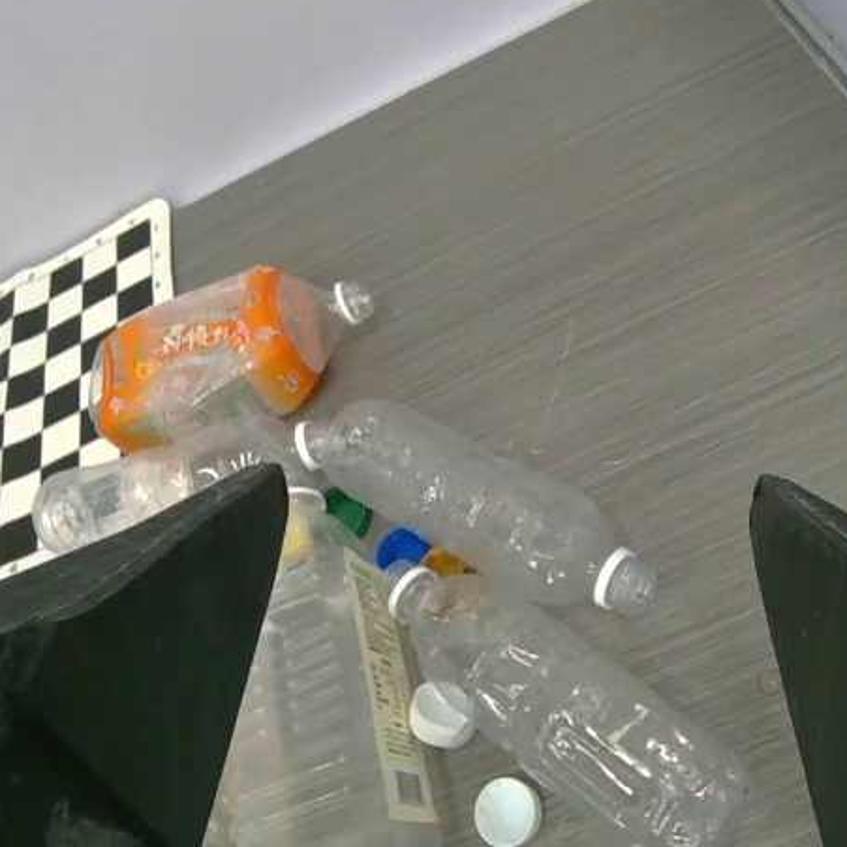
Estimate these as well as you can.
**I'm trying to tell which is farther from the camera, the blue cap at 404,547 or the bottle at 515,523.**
the blue cap

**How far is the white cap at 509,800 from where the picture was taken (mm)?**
roughly 396 mm

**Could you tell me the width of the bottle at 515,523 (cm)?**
roughly 5.8 cm

